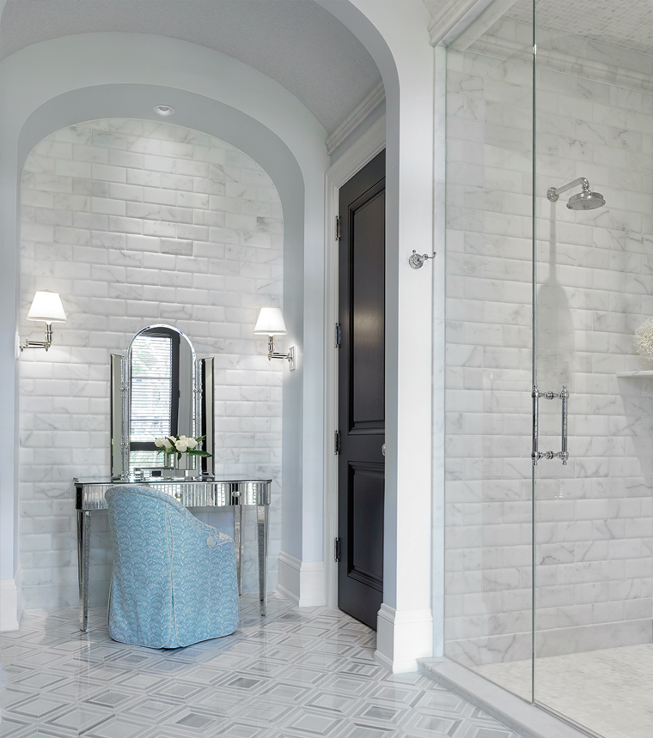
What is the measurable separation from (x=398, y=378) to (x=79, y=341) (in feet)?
6.81

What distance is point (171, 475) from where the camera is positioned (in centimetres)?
417

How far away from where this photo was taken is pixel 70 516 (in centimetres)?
402

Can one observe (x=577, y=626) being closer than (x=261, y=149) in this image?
Yes

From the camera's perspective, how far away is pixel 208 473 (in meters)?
4.32

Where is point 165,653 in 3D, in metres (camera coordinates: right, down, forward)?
(-0.73, 1.29, 3.19)

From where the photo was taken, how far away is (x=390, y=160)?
125 inches

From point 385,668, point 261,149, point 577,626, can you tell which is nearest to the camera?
point 577,626

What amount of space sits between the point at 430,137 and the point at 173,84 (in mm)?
1683

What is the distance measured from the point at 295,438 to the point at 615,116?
2496 millimetres

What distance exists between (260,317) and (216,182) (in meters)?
0.94

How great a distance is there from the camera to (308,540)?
161 inches

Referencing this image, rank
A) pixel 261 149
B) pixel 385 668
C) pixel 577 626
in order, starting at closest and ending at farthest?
pixel 577 626, pixel 385 668, pixel 261 149

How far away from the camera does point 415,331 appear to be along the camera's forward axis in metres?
3.07

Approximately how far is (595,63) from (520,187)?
18.8 inches

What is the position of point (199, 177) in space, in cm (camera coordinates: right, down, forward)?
(-80, -122, 446)

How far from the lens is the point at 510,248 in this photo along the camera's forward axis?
8.82 ft

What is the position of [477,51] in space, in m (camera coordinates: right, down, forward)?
(0.63, -1.32, 2.93)

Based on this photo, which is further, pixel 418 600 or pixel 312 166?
pixel 312 166

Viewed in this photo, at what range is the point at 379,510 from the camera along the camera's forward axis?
11.6ft

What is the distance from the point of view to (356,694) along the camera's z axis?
268cm

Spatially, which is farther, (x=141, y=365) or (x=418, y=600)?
(x=141, y=365)

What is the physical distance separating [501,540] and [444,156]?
1685mm
